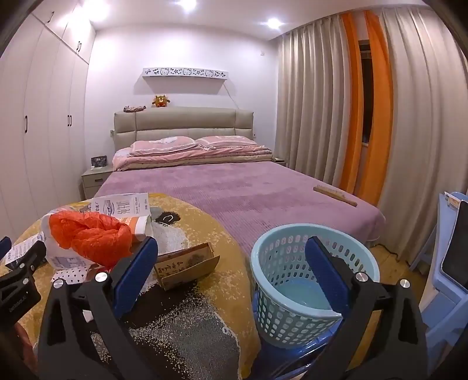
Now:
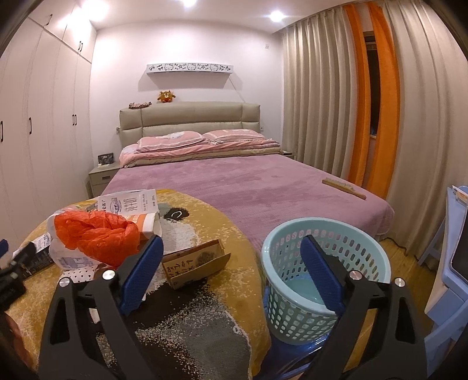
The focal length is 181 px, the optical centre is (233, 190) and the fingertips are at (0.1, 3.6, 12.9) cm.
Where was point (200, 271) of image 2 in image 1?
[190, 273]
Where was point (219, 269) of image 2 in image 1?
[209, 272]
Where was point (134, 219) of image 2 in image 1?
[127, 221]
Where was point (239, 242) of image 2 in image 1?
[229, 246]
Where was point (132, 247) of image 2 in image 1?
[125, 249]
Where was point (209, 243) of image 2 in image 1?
[199, 246]
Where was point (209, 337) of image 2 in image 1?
[199, 337]
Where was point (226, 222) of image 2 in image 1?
[217, 227]
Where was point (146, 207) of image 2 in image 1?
[138, 210]
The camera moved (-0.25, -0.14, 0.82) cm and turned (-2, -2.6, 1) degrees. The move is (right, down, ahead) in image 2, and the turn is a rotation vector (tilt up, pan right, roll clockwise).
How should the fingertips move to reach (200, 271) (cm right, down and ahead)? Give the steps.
Same point in image 1: (190, 273)
Lens distortion: small
With the camera's turn undone = (190, 273) rotated by (2, 2.6, -1) degrees = (201, 265)
Disparity in y = 265 - 271 = -6 px, too small to triangulate
Depth ≈ 19.9 cm
Right of the camera ≈ -4.0 cm
Down from the camera ≈ 9.8 cm
From the fingertips = (right, down, depth) - fingertips = (-4.0, 9.8, 19.9) - (0.1, 3.6, 12.9) = (-4.1, 6.2, 7.0) cm
Between the fingers? no
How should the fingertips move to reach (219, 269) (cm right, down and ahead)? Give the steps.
Same point in image 1: (209, 272)
Lens distortion: small
With the camera's turn undone = (209, 272) rotated by (2, 2.6, -1) degrees = (219, 264)
Disparity in y = 264 - 269 = -5 px, too small to triangulate
Depth ≈ 22.6 cm
Right of the camera ≈ -1.9 cm
Down from the camera ≈ 10.8 cm
From the fingertips = (right, down, depth) - fingertips = (-1.9, 10.8, 22.6) - (0.1, 3.6, 12.9) = (-2.0, 7.2, 9.7) cm
Between the fingers? no
